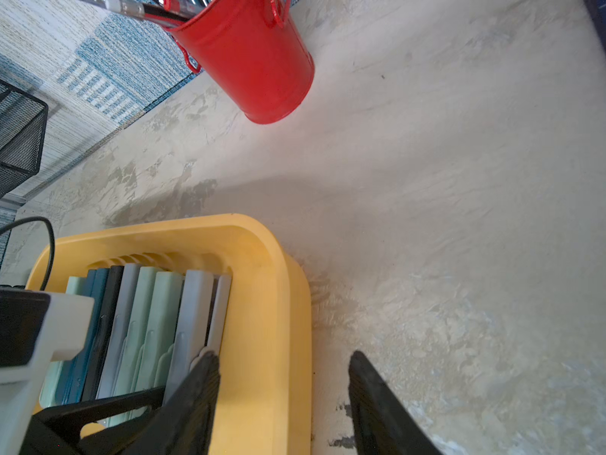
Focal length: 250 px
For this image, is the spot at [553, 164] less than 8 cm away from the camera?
no

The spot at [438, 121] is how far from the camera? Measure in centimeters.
20.1 cm

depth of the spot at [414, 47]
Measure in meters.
0.226 m

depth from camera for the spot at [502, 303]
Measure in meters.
0.159 m

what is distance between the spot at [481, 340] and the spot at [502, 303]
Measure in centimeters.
2.4 cm

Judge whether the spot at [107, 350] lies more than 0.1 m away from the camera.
yes

